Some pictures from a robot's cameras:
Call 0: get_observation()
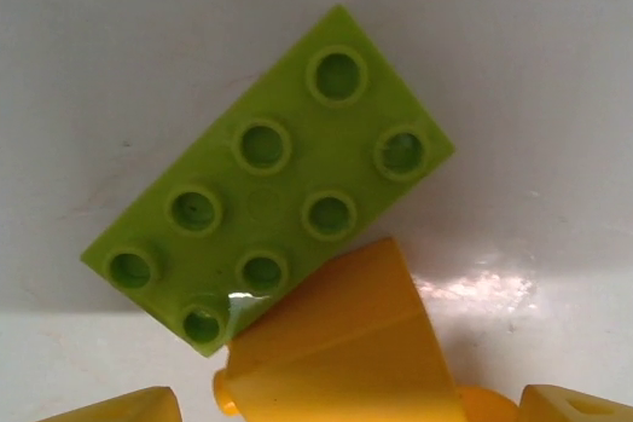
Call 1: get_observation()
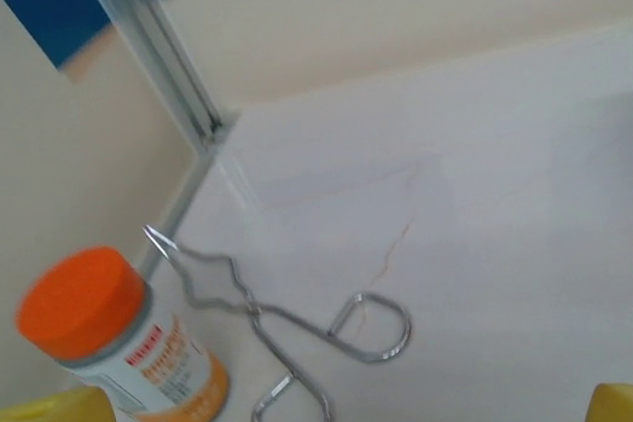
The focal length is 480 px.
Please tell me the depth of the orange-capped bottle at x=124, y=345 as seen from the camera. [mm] around 213 mm
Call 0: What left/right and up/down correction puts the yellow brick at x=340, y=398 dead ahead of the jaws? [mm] left: 2 mm / up: 8 mm
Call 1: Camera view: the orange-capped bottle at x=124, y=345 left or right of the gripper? left
